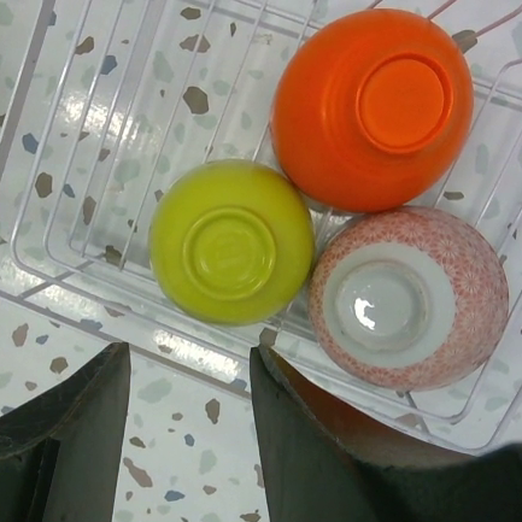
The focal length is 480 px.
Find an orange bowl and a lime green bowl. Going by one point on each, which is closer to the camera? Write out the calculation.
Orange bowl: at (373, 105), depth ≈ 23.1 cm
Lime green bowl: at (232, 229), depth ≈ 26.5 cm
Comparison: 23.1 < 26.5
Answer: orange bowl
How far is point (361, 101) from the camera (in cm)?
23.1
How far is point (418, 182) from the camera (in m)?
0.259
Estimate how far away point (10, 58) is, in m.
0.352
